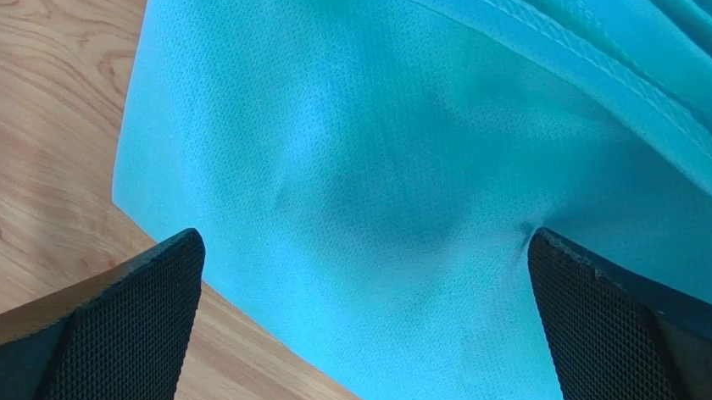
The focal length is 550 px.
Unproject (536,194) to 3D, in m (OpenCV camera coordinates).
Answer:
(0.051, -0.002, 0.155)

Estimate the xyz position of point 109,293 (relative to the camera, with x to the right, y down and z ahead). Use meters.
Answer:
(-0.044, 0.017, 0.099)

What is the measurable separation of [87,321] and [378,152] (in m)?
0.10

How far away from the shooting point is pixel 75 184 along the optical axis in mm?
254

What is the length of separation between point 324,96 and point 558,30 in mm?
73

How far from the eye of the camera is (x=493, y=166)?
0.16 metres

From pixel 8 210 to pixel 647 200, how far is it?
28.7 cm

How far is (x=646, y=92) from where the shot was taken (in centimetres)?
13.0

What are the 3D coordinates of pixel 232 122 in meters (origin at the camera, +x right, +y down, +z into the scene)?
(-0.043, -0.027, 0.190)

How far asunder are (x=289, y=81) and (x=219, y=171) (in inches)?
1.80

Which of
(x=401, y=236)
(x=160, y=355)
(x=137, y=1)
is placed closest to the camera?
(x=160, y=355)

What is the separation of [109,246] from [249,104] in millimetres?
119

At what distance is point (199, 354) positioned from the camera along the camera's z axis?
25.6 centimetres

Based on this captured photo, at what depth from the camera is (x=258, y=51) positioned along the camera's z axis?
0.18 m

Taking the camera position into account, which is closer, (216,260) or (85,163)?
(216,260)

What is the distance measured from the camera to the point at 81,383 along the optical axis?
9.0 centimetres

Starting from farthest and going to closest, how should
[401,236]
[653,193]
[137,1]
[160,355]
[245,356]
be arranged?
[245,356]
[137,1]
[401,236]
[653,193]
[160,355]

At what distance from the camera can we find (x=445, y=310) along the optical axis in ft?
0.59

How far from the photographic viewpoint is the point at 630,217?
5.76 inches

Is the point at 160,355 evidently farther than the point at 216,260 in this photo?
No

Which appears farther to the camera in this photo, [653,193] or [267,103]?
[267,103]

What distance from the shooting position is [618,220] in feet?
0.48

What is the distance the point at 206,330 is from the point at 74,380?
16.6cm
